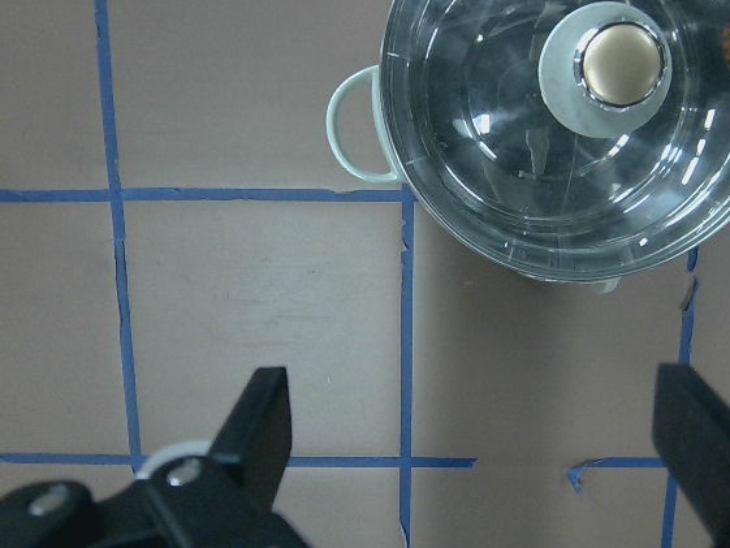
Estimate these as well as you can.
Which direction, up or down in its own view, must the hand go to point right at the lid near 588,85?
Up
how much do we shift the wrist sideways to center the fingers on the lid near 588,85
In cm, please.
Right 6.4 centimetres
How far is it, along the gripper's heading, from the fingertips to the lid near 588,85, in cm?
About 15.8 centimetres
